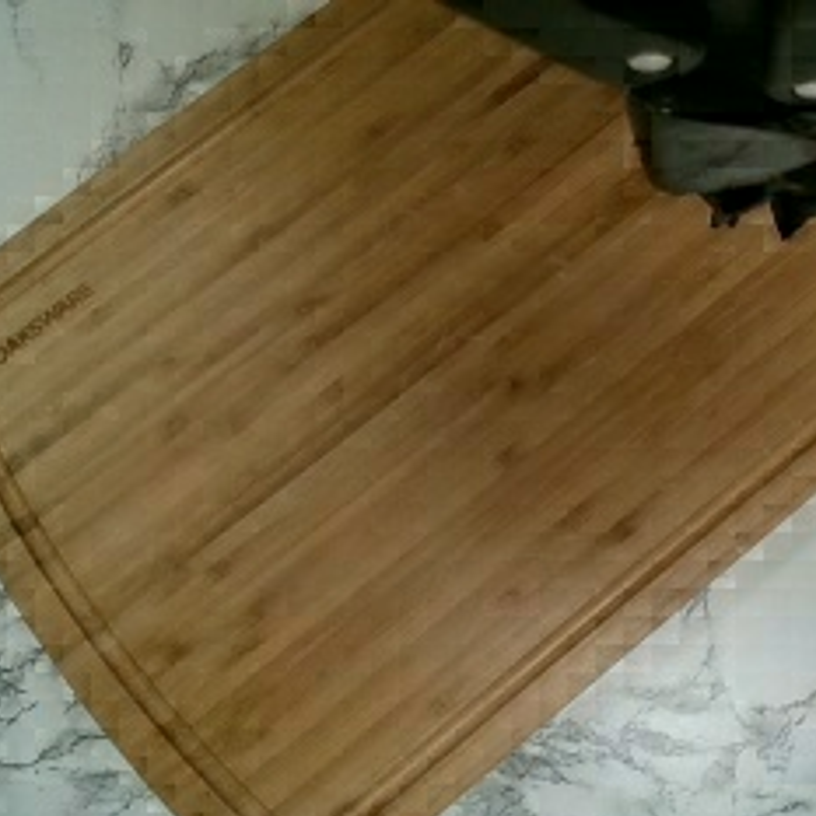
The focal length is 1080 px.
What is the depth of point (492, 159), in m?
0.453
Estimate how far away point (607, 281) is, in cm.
43.9
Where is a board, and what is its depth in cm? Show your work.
Position in the image: (386, 457)
Opposite edges: (235, 74), (682, 600)
Apparent size = sqrt((682 - 235)**2 + (600 - 74)**2) = 690 px
True size ~ 29.0 cm
Depth = focal length * true size / apparent size = 1080 * 29.0 / 690 = 45.4 cm
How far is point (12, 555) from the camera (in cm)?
42.8
